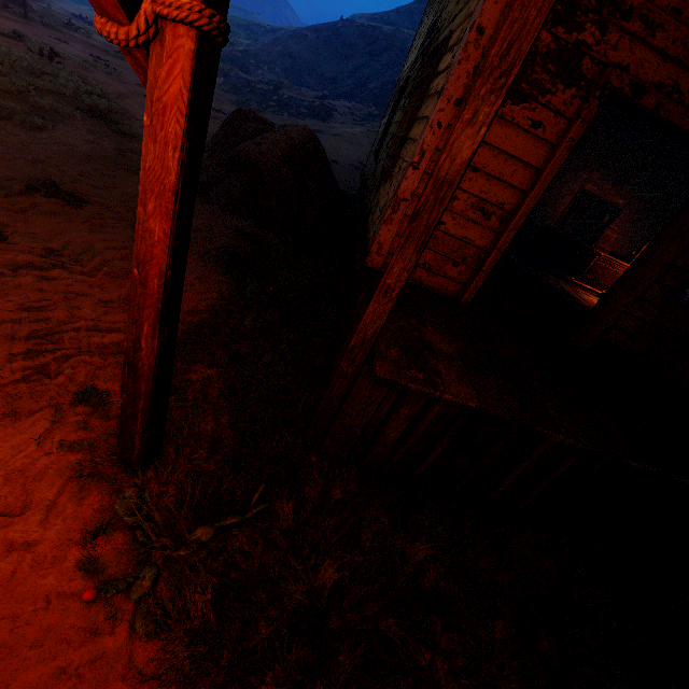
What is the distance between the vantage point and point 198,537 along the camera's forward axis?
1.82 m

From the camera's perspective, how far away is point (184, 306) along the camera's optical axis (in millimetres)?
3662

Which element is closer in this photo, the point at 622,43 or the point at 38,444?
the point at 38,444

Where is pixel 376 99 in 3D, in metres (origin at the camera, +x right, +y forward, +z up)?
(2.58, 28.02, 19.92)

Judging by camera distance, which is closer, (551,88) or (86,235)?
(551,88)

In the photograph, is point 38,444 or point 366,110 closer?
point 38,444

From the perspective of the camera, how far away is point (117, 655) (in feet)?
4.93

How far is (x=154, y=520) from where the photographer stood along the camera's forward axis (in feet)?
6.48

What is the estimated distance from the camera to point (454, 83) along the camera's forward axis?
2.96 meters

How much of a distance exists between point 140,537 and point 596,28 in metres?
4.73

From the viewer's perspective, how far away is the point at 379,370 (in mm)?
2244

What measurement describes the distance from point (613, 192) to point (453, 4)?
918cm

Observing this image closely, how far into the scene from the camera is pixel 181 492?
214 centimetres

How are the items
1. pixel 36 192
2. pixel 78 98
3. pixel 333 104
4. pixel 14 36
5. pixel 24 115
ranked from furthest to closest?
1. pixel 333 104
2. pixel 14 36
3. pixel 78 98
4. pixel 24 115
5. pixel 36 192

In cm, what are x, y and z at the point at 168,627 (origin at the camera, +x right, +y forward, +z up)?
(-76, 148, -122)

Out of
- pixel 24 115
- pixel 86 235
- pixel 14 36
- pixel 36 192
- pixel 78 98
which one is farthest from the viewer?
pixel 14 36

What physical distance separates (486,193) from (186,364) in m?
3.28

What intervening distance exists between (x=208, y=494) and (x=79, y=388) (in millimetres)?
1277

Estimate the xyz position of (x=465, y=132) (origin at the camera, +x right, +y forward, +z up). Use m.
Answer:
(0.56, 1.60, 0.98)

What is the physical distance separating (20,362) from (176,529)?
1.71m

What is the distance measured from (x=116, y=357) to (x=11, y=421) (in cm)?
79

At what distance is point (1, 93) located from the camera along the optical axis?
700cm

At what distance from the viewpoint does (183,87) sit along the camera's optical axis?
109cm
